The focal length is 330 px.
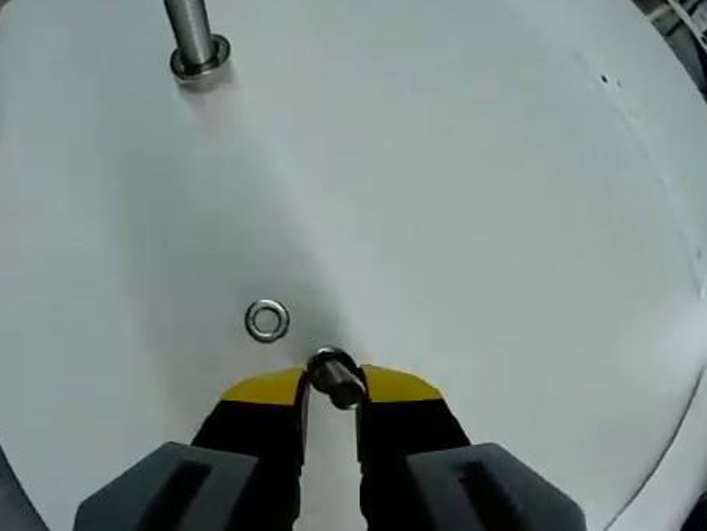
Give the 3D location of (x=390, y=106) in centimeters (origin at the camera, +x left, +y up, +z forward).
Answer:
(-2.3, 9.0, 17.4)

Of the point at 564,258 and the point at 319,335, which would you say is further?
the point at 564,258

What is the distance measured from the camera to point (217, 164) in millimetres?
150

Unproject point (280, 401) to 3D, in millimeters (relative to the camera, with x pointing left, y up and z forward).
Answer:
(19, -38, 85)

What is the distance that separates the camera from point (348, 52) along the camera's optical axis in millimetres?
177

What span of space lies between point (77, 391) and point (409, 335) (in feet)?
0.559

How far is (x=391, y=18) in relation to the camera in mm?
191

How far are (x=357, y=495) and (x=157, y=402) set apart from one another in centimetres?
10.4

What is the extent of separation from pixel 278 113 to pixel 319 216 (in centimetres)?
6.2

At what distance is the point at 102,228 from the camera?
134mm

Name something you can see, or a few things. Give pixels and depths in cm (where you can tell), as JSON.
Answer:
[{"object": "white table", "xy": [454, 131], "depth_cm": 17.8}, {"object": "small flat silver ring washer", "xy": [266, 319]}]

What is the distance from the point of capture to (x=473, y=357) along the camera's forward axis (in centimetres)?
15.5

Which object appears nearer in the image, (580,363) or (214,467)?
(214,467)

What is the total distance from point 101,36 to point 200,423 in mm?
276

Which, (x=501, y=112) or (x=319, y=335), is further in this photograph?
(x=501, y=112)

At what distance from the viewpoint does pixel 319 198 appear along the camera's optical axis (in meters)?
0.156

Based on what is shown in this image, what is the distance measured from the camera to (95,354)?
0.402 feet

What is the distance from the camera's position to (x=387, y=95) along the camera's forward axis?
0.175 metres
